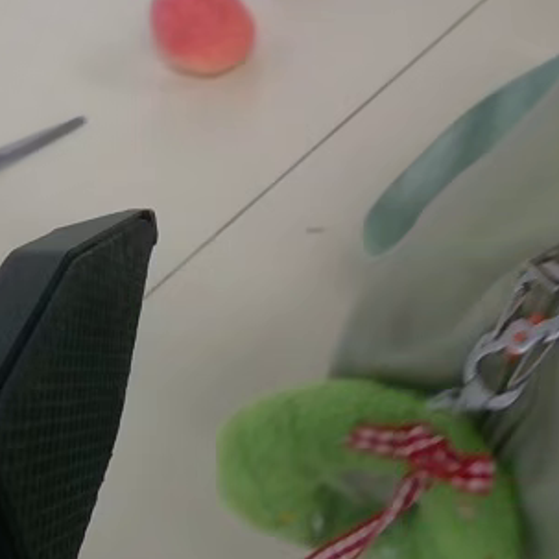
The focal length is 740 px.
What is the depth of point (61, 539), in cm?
6.9
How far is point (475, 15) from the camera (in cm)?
48.5
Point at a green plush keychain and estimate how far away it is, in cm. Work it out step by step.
Pixel: (380, 484)
Edge pixels: (219, 439), (522, 525)
Apparent size = √((522 - 219)² + (525 - 439)²) = 315 px
True size ≈ 7.1 cm
Depth = focal length · true size / apparent size = 740 · 7.1 / 315 = 16.7 cm
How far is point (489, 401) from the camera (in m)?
0.16
